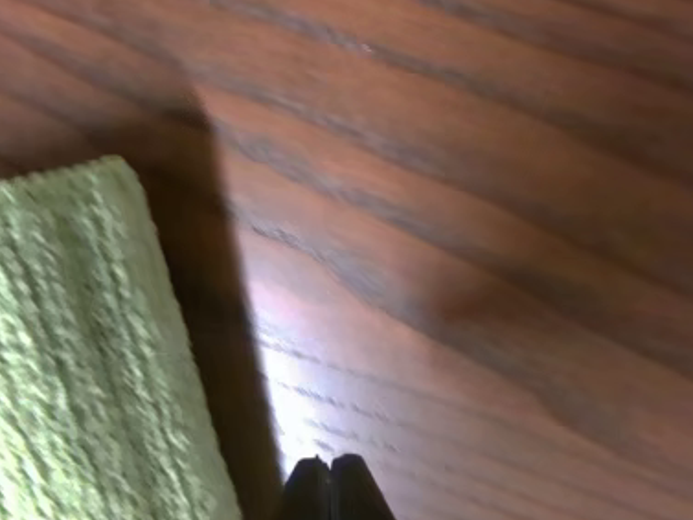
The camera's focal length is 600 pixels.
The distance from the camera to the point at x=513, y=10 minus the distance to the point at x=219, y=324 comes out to -21 millimetres.
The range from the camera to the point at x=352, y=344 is 129 millimetres.
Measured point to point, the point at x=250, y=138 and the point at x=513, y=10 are 56 millimetres apart.
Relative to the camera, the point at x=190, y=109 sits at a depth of 127 millimetres.
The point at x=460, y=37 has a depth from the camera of 115 millimetres.
